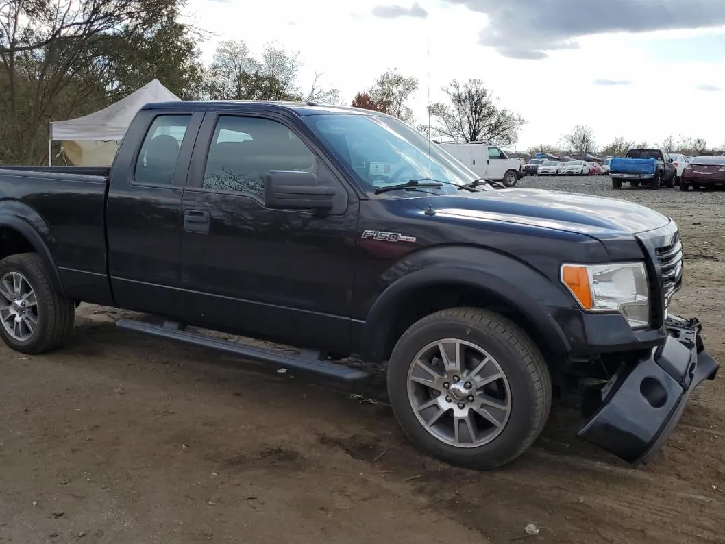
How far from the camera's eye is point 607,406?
352cm

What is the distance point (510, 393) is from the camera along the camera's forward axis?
3.61 m

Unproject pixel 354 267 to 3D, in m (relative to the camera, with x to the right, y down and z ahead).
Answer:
(-0.04, -0.02, 4.07)

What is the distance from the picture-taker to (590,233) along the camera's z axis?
3.53 meters

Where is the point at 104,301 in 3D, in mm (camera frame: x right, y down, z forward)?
(-1885, 217, 5255)

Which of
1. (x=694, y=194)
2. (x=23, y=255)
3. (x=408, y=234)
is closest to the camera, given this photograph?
(x=408, y=234)

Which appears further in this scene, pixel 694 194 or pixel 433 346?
pixel 694 194

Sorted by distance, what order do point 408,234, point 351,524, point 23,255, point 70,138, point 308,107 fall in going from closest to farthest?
point 351,524
point 408,234
point 308,107
point 23,255
point 70,138

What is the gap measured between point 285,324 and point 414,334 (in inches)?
35.4

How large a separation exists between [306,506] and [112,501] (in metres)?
0.93

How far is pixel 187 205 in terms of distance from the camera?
4.66 metres

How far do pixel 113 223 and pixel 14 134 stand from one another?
14.6 metres

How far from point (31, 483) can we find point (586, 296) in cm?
287

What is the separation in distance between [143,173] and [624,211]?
10.2ft

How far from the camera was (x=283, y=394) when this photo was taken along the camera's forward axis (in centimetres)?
493

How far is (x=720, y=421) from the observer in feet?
14.7

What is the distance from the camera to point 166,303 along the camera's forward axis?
486 centimetres

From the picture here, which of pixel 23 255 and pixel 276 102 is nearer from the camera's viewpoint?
pixel 276 102

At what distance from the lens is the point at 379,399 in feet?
16.1

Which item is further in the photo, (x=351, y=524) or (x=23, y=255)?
(x=23, y=255)

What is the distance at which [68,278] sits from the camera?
17.5 ft

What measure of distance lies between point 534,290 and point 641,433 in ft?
2.74

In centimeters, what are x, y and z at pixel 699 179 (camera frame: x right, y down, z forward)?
(1373, -378, 3035)
